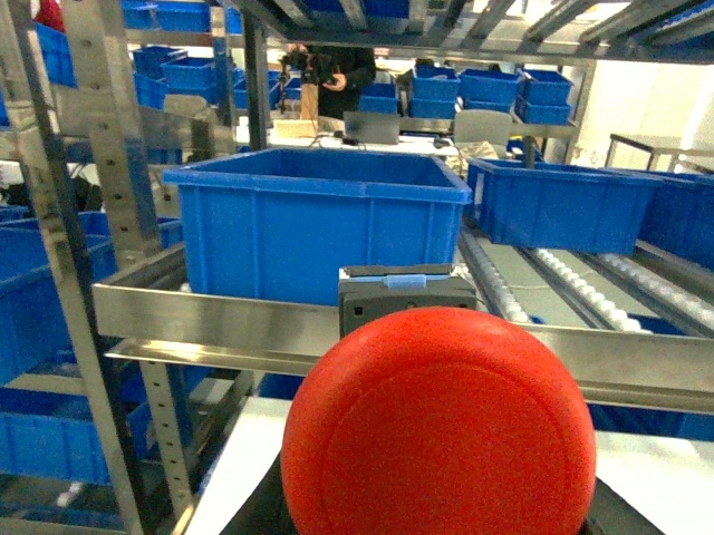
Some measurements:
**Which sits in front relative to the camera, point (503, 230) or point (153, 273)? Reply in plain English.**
Point (503, 230) and point (153, 273) differ in depth, and the closer of them is point (153, 273).

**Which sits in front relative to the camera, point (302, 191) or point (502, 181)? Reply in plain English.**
Point (302, 191) and point (502, 181) differ in depth, and the closer of them is point (302, 191).

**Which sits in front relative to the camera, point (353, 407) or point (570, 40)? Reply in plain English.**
Point (353, 407) and point (570, 40) differ in depth, and the closer of them is point (353, 407).

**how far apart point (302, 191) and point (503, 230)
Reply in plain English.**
Taking depth into account, point (302, 191) and point (503, 230) are 641 mm apart.

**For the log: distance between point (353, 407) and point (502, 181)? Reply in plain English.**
The 3D distance between point (353, 407) and point (502, 181) comes to 967 mm.

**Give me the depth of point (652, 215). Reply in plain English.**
The distance from the camera to point (652, 215) is 1027 mm.

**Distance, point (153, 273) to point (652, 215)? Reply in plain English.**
The real-world distance between point (153, 273) and point (652, 215) is approximately 1046 mm.

